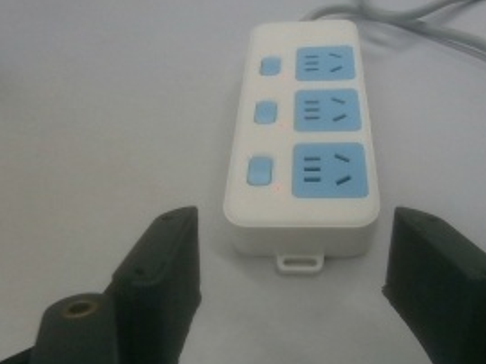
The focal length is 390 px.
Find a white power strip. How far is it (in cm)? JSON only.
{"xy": [301, 199], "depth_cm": 17.7}
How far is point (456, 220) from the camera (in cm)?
19.7
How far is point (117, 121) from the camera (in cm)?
26.5
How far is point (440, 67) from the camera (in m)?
0.27
